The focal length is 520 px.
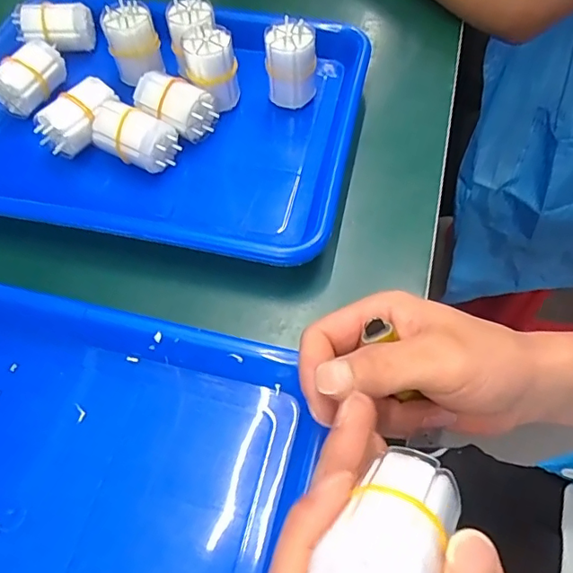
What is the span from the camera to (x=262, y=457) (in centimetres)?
30.5

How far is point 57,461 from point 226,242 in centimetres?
16.8

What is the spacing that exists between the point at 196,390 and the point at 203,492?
0.061 metres

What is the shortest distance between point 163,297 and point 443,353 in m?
0.216

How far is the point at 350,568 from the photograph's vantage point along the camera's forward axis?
0.548ft

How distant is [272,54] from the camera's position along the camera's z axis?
15.64 inches

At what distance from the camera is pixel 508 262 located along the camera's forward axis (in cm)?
81.0

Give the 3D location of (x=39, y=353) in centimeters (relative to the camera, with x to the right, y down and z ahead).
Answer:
(-16.2, 4.4, 34.0)

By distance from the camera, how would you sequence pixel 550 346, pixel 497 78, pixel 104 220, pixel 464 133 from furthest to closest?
1. pixel 464 133
2. pixel 497 78
3. pixel 104 220
4. pixel 550 346

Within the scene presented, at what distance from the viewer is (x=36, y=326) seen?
1.133 ft

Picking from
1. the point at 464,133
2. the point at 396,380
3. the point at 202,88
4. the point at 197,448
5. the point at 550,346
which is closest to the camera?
the point at 396,380

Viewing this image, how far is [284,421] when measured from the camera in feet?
1.030

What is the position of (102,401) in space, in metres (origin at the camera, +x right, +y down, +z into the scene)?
(-0.115, 0.072, 0.325)

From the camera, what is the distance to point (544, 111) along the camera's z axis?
0.624 meters

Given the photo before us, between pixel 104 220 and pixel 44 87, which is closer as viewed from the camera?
pixel 104 220

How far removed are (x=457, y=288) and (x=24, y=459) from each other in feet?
2.143

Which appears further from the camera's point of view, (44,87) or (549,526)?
(44,87)

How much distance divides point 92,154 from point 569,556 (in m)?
0.470

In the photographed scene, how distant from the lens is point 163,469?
0.303 metres

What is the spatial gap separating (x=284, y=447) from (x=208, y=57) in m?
0.288

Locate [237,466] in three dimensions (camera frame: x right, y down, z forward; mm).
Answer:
(-29, 105, 303)

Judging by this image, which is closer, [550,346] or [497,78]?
[550,346]

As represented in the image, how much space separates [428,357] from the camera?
9.16 inches
